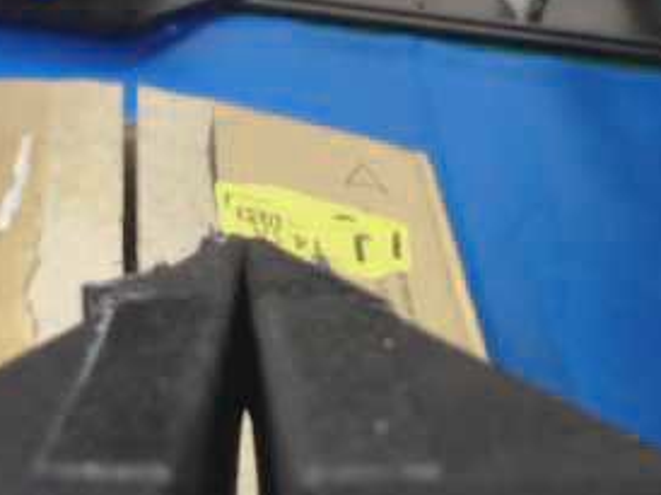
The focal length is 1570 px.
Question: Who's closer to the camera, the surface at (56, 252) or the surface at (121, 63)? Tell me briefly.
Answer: Should be the surface at (56, 252).

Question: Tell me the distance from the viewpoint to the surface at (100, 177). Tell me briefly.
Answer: Roughly 0.451 metres.

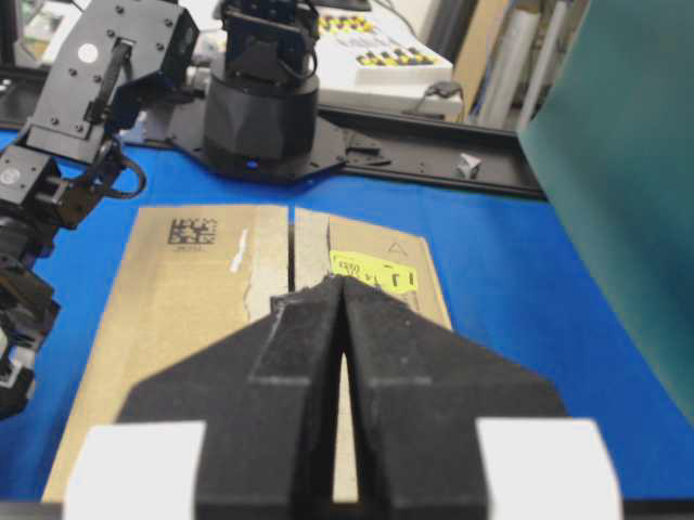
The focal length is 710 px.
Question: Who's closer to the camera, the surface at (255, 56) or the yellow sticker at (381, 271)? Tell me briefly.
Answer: Should be the yellow sticker at (381, 271).

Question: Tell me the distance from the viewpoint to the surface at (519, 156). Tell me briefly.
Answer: Roughly 0.972 metres.

